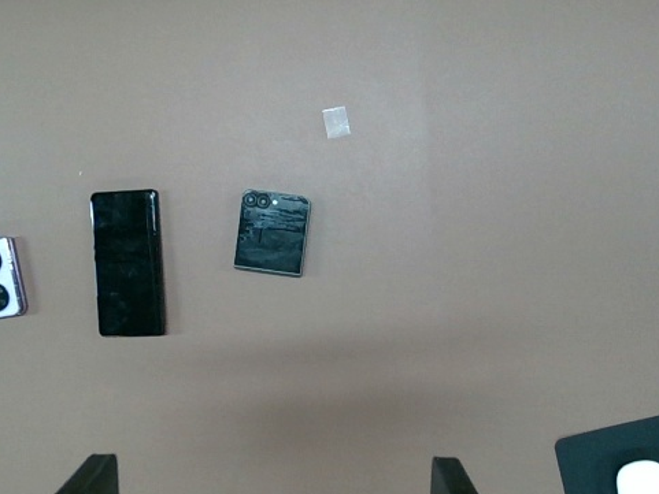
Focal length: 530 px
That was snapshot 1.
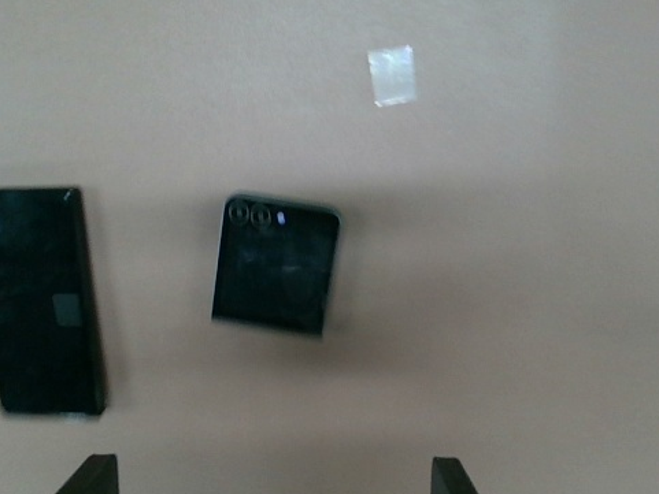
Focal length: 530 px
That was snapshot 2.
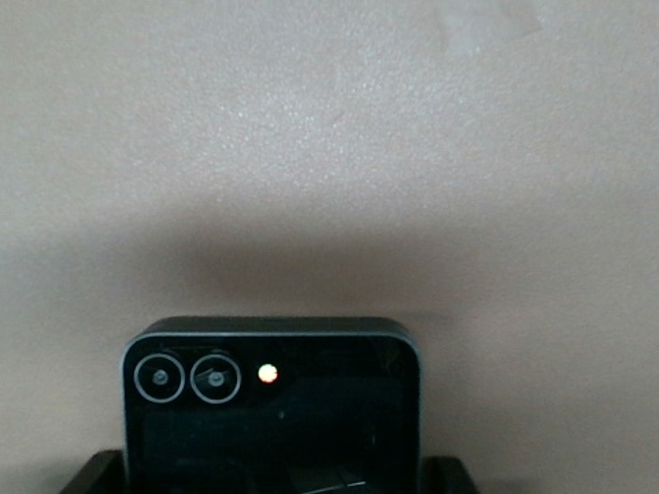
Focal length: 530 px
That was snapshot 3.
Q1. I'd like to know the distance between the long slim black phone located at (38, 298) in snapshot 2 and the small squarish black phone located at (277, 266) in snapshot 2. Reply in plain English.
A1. It comes to 6.2 inches.

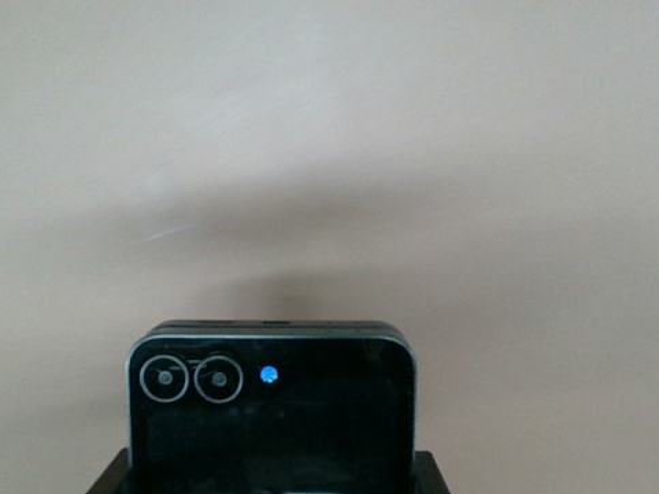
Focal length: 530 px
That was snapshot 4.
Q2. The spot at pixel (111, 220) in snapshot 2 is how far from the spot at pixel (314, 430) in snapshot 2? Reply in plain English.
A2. It comes to 7.6 inches.

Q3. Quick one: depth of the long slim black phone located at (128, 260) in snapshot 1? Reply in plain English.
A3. I'd estimate 22.0 inches.

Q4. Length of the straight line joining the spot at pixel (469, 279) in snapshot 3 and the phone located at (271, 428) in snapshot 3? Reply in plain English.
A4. Close to 2.4 inches.

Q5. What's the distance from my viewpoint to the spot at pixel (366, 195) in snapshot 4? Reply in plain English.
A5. About 9.9 inches.

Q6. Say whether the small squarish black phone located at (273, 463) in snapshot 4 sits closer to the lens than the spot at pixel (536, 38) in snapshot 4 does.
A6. Yes.

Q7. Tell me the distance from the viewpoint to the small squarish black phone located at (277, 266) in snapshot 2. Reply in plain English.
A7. 12.7 inches from the camera.

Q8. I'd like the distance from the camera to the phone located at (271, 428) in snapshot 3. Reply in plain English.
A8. Somewhere near 4.9 inches.

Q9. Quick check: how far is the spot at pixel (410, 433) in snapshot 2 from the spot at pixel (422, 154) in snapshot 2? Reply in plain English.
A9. About 7.4 inches.

